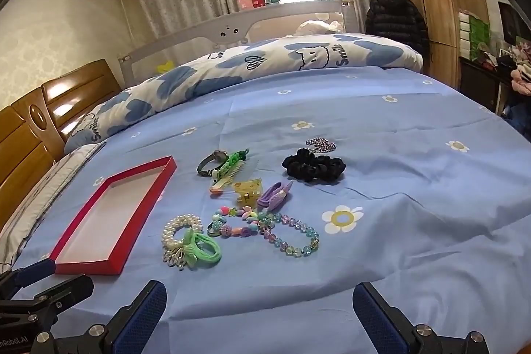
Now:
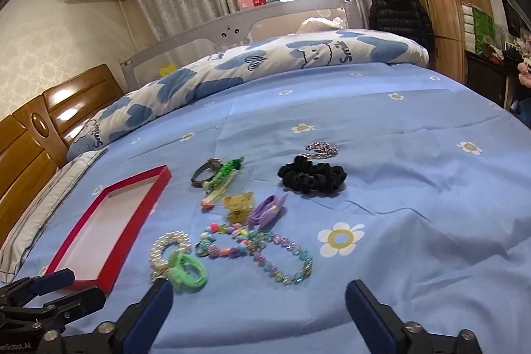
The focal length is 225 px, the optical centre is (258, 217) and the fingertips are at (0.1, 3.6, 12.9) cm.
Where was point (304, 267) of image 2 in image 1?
[311, 242]
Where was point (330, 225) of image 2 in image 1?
[332, 207]
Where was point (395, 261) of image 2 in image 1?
[391, 237]
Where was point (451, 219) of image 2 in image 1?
[440, 204]
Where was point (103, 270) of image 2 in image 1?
[112, 253]
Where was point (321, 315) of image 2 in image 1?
[330, 280]
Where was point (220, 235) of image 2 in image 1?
[230, 217]
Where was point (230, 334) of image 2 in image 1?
[247, 301]
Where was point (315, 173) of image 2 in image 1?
[317, 163]
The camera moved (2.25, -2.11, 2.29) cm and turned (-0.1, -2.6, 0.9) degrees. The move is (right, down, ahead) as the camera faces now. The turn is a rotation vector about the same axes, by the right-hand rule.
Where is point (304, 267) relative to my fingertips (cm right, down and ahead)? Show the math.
Same point in image 1: (311, 242)
Lens distortion: small
Without the rotation = (311, 242) rotated by (0.1, 2.6, -0.9) degrees = (322, 241)
Parallax in y = 241 - 267 = -26 px
Pixels from centre = 241 - 217 = 24 px
Depth = (focal length * move down - pixels from centre * move ahead) / parallax = (225 * (-2.11) - 24 * 2.29) / (-26) = (-474.75 - 54.96) / (-26) = -529.71 / (-26) = 20.4 cm
Right of the camera = (x - centre x) * depth / focal length = (304 - 258) * 20.4 / 225 = 4.2 cm
Down from the camera = (y - centre y) * depth / focal length = (267 - 217) * 20.4 / 225 = 4.5 cm
Offset = (right, down, depth) - fingertips = (4.2, 4.5, 20.4) - (0.1, 3.6, 12.9) = (4.1, 0.9, 7.5) cm
Would closing now pinch that exact spot? no
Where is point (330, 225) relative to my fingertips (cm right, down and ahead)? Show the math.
Same point in image 1: (332, 207)
Lens distortion: small
Without the rotation = (332, 207) rotated by (0.1, 2.6, -0.9) degrees = (343, 205)
Parallax in y = 205 - 225 = -20 px
Pixels from centre = 205 - 217 = -12 px
Depth = (focal length * move down - pixels from centre * move ahead) / parallax = (225 * (-2.11) - (-12) * 2.29) / (-20) = (-474.75 - (-27.48)) / (-20) = -447.27 / (-20) = 22.4 cm
Right of the camera: about 7.5 cm
Down from the camera: about 0.8 cm
Offset = (right, down, depth) - fingertips = (7.5, 0.8, 22.4) - (0.1, 3.6, 12.9) = (7.4, -2.8, 9.5) cm
Would closing now pinch that exact spot? no
